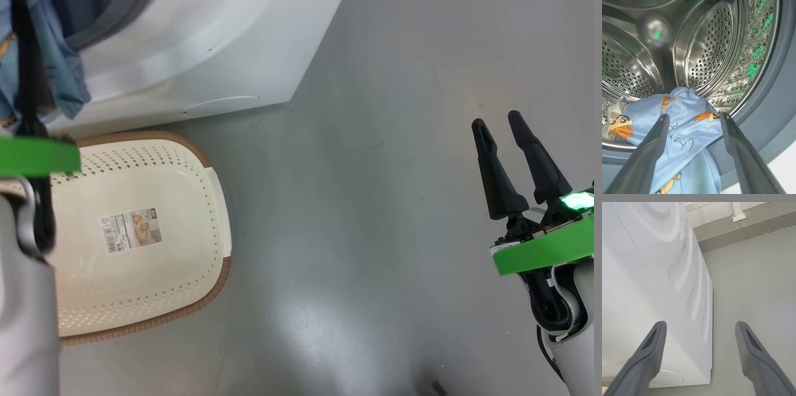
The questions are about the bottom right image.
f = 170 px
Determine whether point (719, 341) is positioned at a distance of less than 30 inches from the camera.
Yes
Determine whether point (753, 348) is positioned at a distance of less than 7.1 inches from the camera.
Yes
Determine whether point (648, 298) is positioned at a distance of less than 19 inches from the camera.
Yes
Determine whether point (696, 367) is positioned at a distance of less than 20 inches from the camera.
Yes
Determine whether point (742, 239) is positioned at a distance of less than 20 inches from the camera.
No
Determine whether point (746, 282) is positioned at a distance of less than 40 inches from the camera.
Yes
